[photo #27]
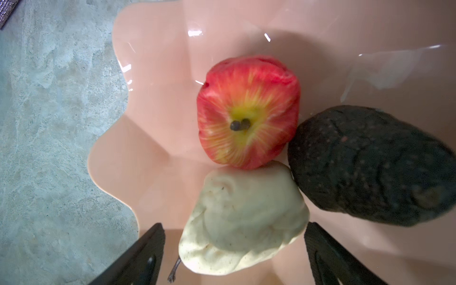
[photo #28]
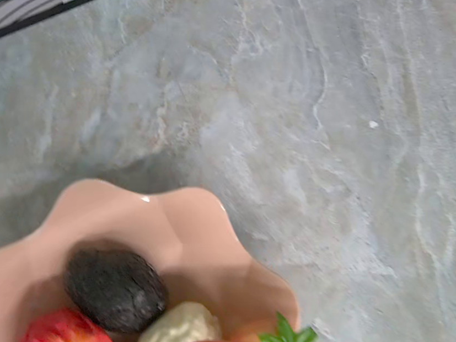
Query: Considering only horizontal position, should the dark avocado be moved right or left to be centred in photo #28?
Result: right
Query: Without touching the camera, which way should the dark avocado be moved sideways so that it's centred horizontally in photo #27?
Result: left
